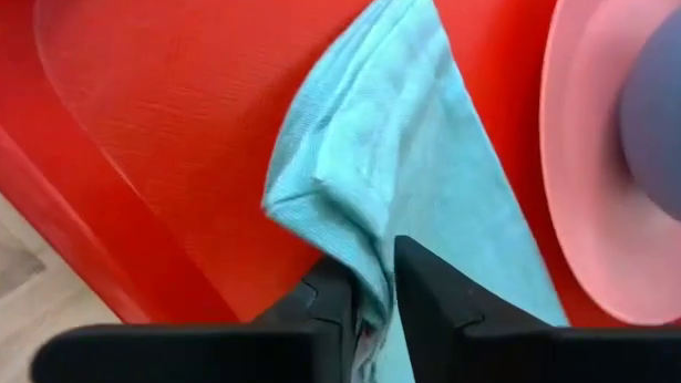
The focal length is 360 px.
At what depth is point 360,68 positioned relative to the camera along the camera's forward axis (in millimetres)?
120

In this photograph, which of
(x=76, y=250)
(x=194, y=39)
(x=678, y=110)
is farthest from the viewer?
(x=678, y=110)

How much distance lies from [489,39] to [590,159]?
3.78 inches

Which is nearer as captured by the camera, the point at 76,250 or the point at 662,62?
the point at 76,250

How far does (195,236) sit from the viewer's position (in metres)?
0.127

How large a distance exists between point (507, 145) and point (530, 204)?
3.8cm

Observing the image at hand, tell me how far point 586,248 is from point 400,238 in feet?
0.539

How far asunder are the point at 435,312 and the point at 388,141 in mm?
65

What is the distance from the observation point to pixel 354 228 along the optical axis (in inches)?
3.72

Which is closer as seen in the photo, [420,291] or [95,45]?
[420,291]

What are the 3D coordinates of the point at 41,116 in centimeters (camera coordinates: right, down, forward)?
(-8.4, -2.1, 10.1)

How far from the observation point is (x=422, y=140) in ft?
0.465

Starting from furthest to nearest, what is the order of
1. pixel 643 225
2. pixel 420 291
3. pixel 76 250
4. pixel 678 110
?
pixel 643 225
pixel 678 110
pixel 76 250
pixel 420 291

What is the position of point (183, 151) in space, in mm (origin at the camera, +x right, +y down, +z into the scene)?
(-53, -14, 123)

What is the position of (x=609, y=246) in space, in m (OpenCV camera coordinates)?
(0.168, 0.034, 0.218)

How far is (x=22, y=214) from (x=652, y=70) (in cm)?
25.9

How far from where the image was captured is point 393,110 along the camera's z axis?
125 millimetres

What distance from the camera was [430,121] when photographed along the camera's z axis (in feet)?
0.471

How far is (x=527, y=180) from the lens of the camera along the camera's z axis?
192 millimetres

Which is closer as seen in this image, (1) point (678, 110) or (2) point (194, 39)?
(2) point (194, 39)

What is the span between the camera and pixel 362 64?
12.1cm

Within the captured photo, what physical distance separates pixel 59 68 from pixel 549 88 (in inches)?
7.89

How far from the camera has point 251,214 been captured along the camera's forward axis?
0.440 feet
